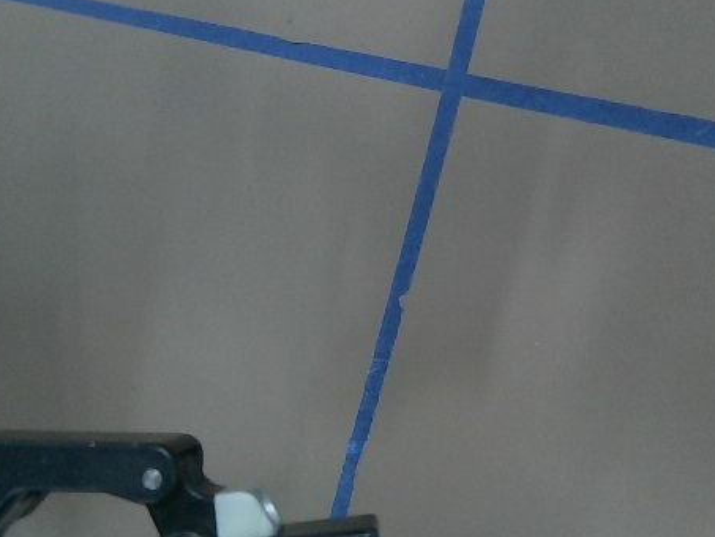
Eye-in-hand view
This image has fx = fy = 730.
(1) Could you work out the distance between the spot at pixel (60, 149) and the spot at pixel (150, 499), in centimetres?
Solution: 35.5cm
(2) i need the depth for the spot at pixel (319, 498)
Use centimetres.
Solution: 38.2cm
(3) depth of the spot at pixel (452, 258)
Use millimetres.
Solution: 342mm
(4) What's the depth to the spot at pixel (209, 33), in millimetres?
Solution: 410mm
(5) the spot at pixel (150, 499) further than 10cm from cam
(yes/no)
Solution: yes
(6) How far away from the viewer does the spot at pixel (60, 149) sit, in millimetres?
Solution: 473mm
